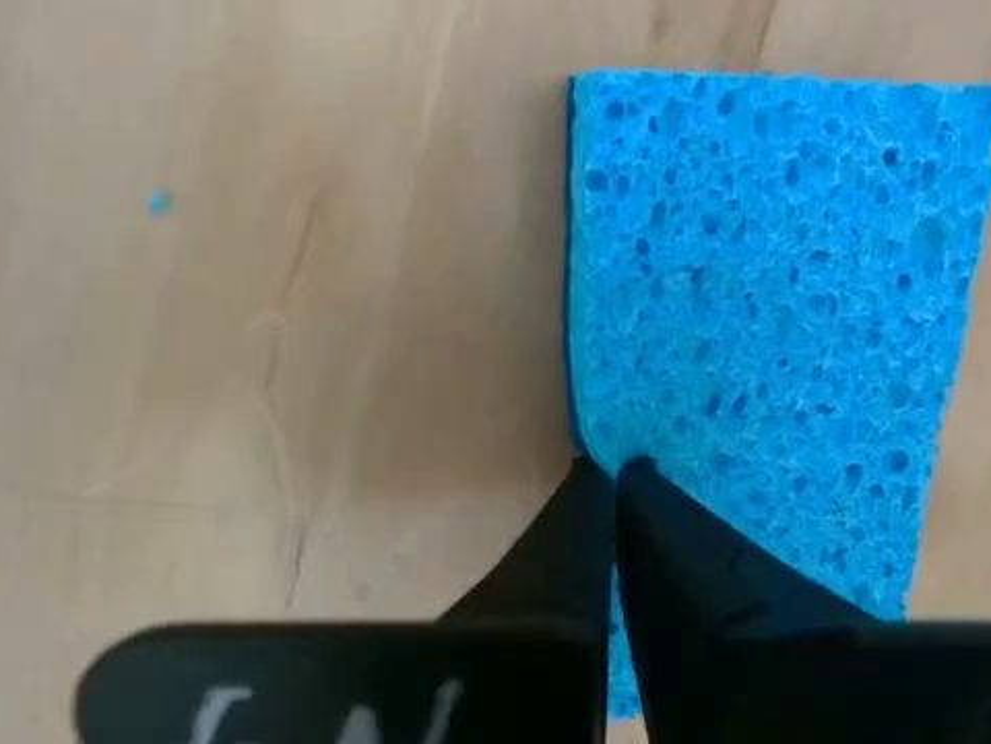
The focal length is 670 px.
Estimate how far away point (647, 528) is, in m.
0.081
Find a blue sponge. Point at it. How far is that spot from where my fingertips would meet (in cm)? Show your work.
Where the fingertips would meet: at (616, 495), depth ≈ 11.0 cm
Blue sponge: at (777, 329), depth ≈ 10.1 cm
Forward = object depth - fingertip depth = 10.1 - 11.0 = -0.9 cm
Right of the fingertips ≈ 2.4 cm
Down from the fingertips ≈ -2.6 cm
Total distance = √(forward² + right² + down²) = √((-0.9)² + 2.4² + (-2.6)²) = 3.7 cm
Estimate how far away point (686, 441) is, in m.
0.103
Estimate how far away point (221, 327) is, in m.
0.088
